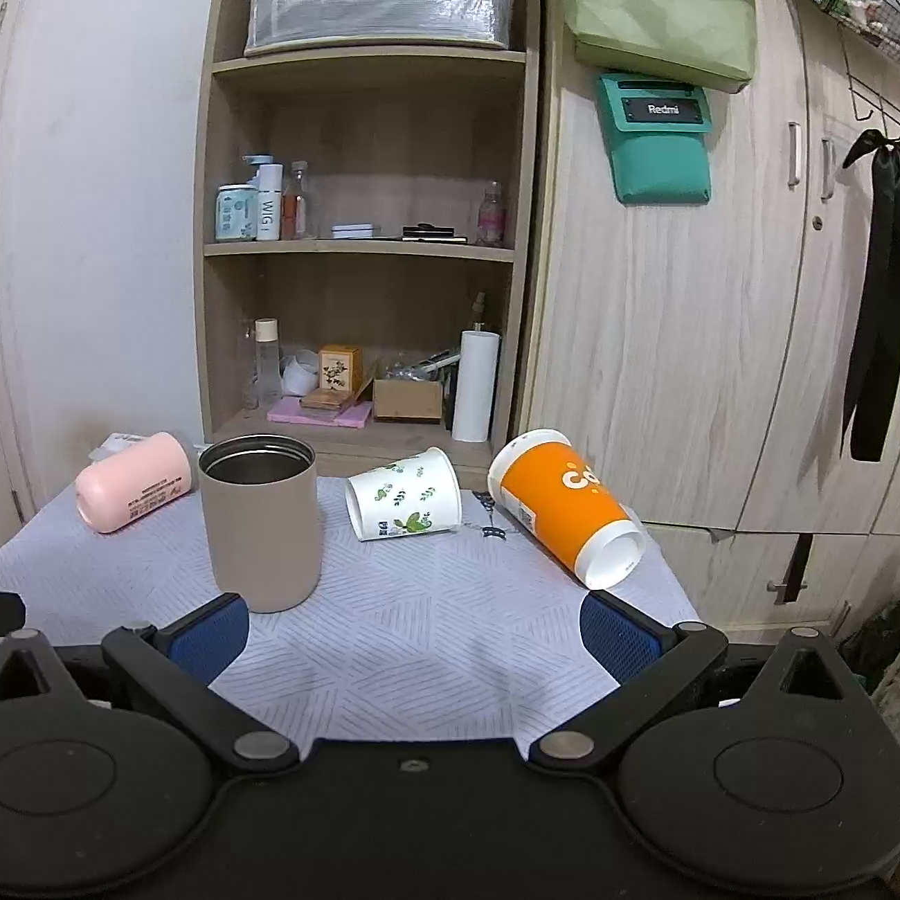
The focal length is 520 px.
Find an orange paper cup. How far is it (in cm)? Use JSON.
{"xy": [563, 515], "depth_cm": 39.4}
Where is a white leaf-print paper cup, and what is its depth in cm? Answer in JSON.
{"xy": [404, 502], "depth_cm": 40.8}
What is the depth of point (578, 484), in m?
0.402
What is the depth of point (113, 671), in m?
0.075
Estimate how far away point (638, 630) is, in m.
0.101
